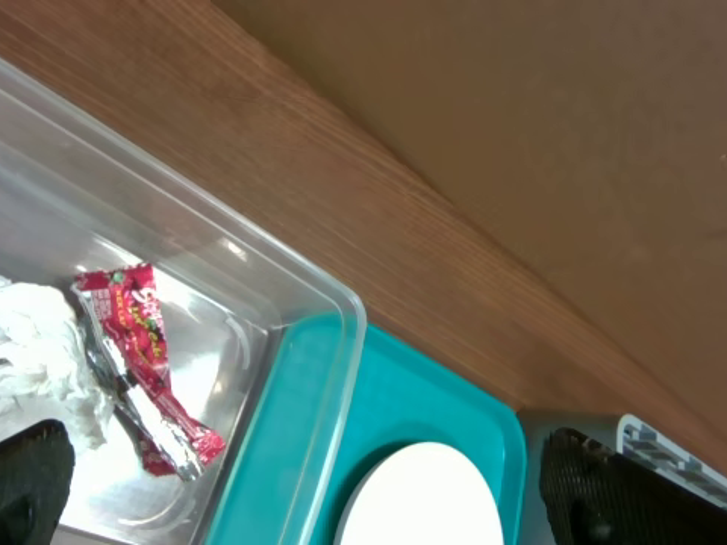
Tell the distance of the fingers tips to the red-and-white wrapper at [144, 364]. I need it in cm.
21.2
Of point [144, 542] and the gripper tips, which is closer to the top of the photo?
the gripper tips
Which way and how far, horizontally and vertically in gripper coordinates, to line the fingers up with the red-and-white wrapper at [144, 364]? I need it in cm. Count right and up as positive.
[-9.5, -10.0]
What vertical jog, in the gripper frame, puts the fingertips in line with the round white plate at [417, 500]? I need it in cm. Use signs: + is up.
-28.3
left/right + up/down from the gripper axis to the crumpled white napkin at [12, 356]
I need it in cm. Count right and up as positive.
[-16.1, -8.6]
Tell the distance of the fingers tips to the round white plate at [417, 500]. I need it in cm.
36.9
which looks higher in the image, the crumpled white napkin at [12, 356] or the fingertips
the crumpled white napkin at [12, 356]
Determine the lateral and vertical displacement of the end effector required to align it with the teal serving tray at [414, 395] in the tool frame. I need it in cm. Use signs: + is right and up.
[9.5, -22.1]
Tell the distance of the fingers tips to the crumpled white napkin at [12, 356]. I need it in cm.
23.6
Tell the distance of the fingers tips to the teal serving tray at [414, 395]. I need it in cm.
36.9
